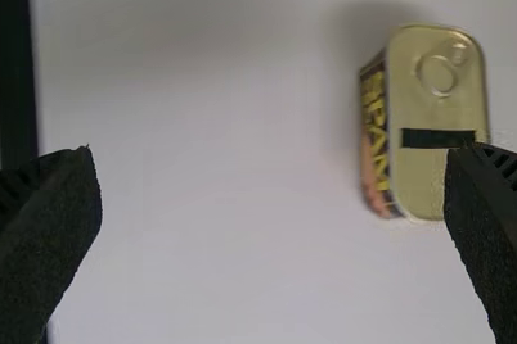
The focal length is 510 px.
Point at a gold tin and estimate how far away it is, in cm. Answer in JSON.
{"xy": [423, 86], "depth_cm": 25.2}
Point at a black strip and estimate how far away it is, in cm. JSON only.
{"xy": [417, 140], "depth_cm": 24.6}
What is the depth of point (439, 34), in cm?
25.8
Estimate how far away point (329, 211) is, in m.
0.276
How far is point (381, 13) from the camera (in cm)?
30.6
